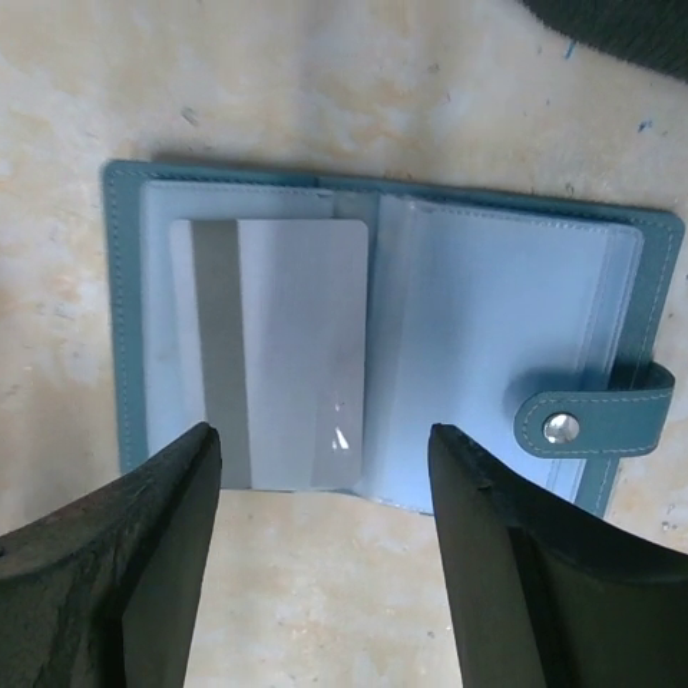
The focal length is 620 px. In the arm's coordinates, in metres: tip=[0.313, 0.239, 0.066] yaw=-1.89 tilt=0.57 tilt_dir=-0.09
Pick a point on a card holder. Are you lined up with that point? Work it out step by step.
Card holder: pixel (509, 283)
Where the gripper would land: (347, 377)
Error right in the image ≈ 0.043 m
Error up in the image ≈ 0.031 m
Image right, in the arm's axes = (cos(yaw), sin(yaw)) = (cos(-1.89), sin(-1.89)) = (-0.314, -0.949)
Image up, in the arm's axes = (-sin(yaw), cos(yaw)) = (0.949, -0.314)
Move = error right × image right + error up × image up = 0.043 × (-0.314, -0.949) + 0.031 × (0.949, -0.314) = (0.016, -0.051) m
Target = tip + move = (0.313, 0.239) + (0.016, -0.051) = (0.329, 0.188) m
Length of the move = √(0.016² + (-0.051)²) = 0.053 m
Lined up (within 0.02 m)? 0.053 ≥ 0.02, so no
